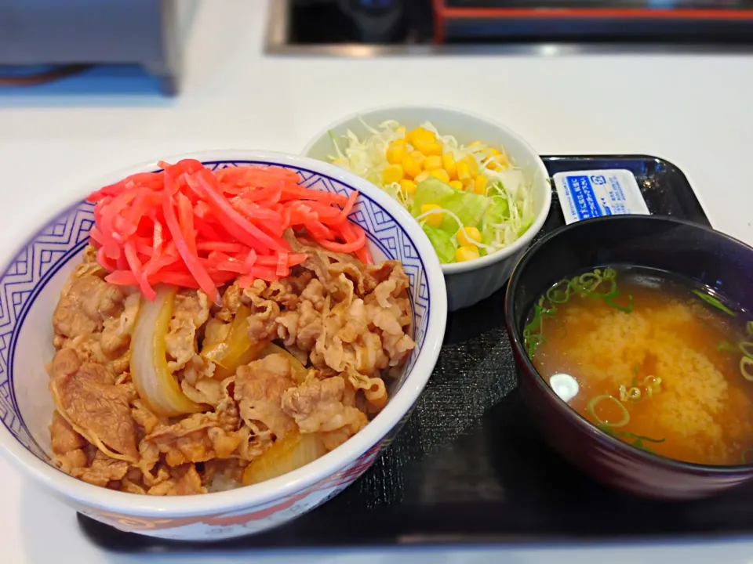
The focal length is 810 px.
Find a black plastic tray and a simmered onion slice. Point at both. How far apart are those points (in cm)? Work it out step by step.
Black plastic tray: pixel (488, 447), depth ≈ 33.7 cm
Simmered onion slice: pixel (156, 358), depth ≈ 30.0 cm
Difference across the image ≈ 13.4 cm
Depth difference = 33.7 - 30.0 = 3.7 cm
Distance = √(difference across the image² + depth difference²) = √(13.4² + 3.7²) = 13.9 cm
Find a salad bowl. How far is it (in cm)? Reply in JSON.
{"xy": [465, 131], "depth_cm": 45.0}
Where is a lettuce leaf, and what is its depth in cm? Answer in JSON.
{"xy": [464, 210], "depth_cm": 40.7}
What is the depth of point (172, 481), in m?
0.292
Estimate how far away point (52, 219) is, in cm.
32.6
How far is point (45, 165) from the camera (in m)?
0.486
